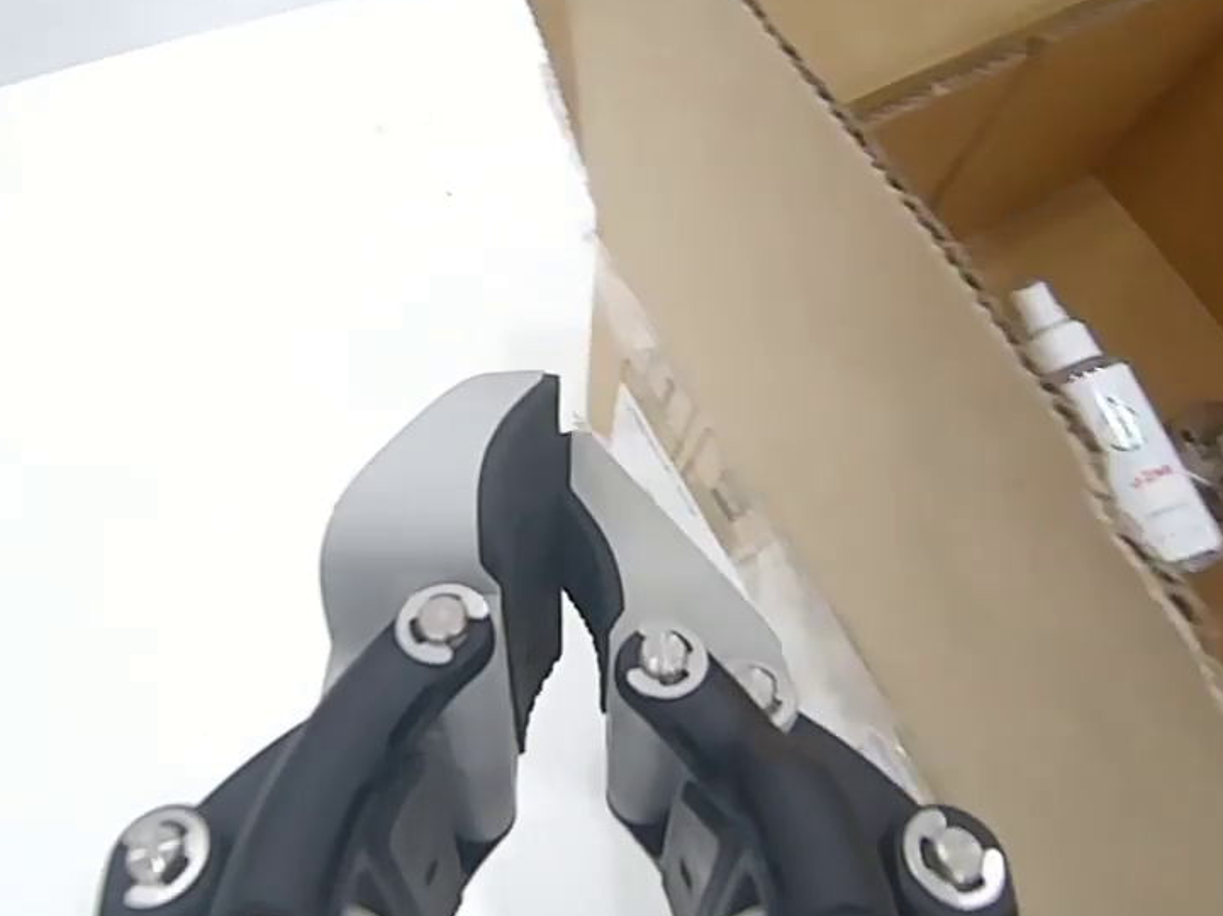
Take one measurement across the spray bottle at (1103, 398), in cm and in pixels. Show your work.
Actual span ≈ 13.8 cm
Opposite edges: (1040, 281), (1193, 567)
Span in pixels = sqrt((1193 - 1040)^2 + (567 - 281)^2) = 324 px
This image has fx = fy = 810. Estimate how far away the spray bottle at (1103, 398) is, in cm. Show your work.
Depth = focal length * actual span / span in pixels = 810 * 13.8 / 324 = 34.5 cm
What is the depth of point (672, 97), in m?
0.128
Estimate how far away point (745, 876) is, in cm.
7.4
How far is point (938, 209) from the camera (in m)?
0.325
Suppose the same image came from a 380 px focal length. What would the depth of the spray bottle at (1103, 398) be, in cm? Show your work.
Depth = focal length * actual span / span in pixels = 380 * 13.8 / 324 = 16.2 cm
